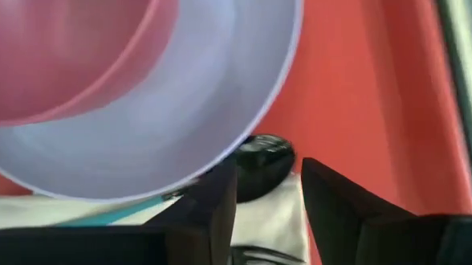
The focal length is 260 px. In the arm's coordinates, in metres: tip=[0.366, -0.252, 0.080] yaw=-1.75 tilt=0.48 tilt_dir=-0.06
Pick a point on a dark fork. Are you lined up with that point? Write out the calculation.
Dark fork: pixel (250, 256)
Going straight down, the gripper lands at: (264, 163)
Error right in the image ≈ -0.009 m
Error up in the image ≈ -0.063 m
Image right, in the arm's axes = (cos(yaw), sin(yaw)) = (cos(-1.75), sin(-1.75)) = (-0.178, -0.984)
Image up, in the arm's axes = (-sin(yaw), cos(yaw)) = (0.984, -0.178)
Move = error right × image right + error up × image up = -0.009 × (-0.178, -0.984) + (-0.063) × (0.984, -0.178) = (-0.060, 0.020) m
Target = tip + move = (0.366, -0.252) + (-0.060, 0.020) = (0.306, -0.232) m
Length of the move = √((-0.060)² + 0.020²) = 0.063 m
Lined up (within 0.02 m)? 0.063 ≥ 0.02, so no
